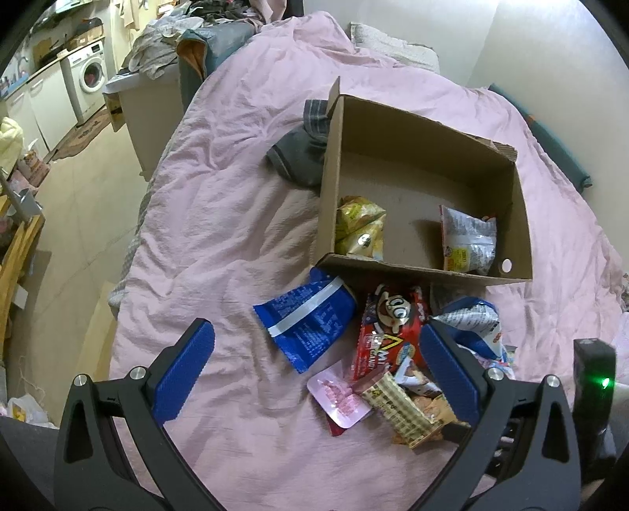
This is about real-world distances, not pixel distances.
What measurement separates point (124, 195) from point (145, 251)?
0.96m

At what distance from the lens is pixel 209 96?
33.0 centimetres

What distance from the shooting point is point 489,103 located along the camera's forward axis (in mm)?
782

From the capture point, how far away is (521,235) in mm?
246

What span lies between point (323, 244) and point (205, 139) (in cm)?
27.2

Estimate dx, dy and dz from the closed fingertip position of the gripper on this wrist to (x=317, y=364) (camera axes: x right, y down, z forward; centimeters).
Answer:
(0.1, 7.2, 8.4)

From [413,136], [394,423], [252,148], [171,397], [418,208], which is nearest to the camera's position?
[171,397]

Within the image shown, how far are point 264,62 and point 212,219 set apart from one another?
41.3cm

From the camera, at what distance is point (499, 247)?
0.954 feet

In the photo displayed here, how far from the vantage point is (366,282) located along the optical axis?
235 mm

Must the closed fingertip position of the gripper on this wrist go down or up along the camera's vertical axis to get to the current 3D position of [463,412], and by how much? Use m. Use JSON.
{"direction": "down", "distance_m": 0.020}

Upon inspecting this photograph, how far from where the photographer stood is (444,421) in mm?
155

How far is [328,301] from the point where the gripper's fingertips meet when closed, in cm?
8.6

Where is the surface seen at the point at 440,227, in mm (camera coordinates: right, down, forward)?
(181, -36, 320)

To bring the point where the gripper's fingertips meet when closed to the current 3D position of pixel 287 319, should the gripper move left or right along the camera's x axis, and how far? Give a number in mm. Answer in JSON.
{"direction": "left", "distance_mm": 25}

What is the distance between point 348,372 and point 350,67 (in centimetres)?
97.1

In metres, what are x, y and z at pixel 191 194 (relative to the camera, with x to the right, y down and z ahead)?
(-0.172, -0.080, 0.297)

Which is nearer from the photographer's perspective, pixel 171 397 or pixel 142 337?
pixel 171 397

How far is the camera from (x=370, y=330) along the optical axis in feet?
0.70

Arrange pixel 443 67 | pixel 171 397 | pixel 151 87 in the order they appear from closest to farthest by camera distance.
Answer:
pixel 171 397 < pixel 151 87 < pixel 443 67

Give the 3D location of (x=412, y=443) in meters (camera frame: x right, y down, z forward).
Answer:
(0.091, 0.179, 0.161)

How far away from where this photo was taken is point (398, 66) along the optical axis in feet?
2.64

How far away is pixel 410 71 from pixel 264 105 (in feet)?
2.58

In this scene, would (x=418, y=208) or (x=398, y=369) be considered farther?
(x=418, y=208)

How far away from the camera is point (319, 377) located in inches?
7.96

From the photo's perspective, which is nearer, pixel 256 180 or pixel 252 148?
pixel 256 180

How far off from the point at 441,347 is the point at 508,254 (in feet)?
0.97
